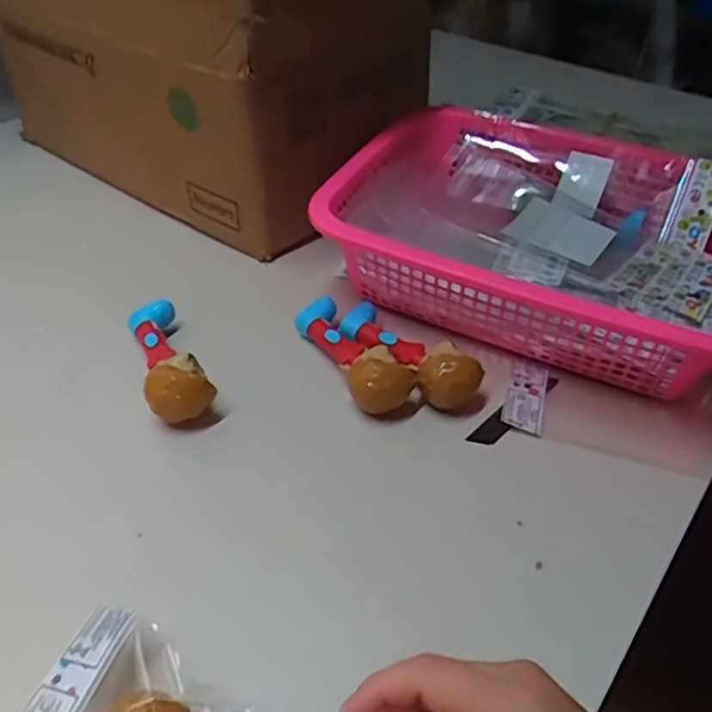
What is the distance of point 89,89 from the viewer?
2.082 ft

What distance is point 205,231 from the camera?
65.4 cm

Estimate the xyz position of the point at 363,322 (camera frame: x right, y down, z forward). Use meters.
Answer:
(0.006, -0.027, 0.531)

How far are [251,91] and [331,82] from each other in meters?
0.097

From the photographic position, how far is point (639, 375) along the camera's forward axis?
487 mm

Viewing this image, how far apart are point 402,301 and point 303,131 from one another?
186mm

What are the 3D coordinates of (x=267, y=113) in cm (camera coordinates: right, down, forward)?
(-7.3, -20.0, 53.9)

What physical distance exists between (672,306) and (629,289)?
35 mm

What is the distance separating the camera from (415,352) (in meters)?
0.499

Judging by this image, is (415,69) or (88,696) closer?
(88,696)

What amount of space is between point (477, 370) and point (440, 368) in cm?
2.8

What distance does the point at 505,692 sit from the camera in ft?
0.880

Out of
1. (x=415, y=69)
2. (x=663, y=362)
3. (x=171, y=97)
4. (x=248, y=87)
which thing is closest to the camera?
(x=663, y=362)

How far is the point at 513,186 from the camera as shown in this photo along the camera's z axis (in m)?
0.641

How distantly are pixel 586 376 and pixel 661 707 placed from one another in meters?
0.436

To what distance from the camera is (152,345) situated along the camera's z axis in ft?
1.629

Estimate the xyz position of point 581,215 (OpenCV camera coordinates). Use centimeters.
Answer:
(21.1, -13.1, 61.2)

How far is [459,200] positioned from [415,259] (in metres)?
0.189

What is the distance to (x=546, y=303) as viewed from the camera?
447mm

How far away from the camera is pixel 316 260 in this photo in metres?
0.628

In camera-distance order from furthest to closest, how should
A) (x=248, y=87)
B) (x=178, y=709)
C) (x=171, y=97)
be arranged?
1. (x=171, y=97)
2. (x=248, y=87)
3. (x=178, y=709)

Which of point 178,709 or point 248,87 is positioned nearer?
point 178,709

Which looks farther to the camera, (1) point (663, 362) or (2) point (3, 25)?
(2) point (3, 25)
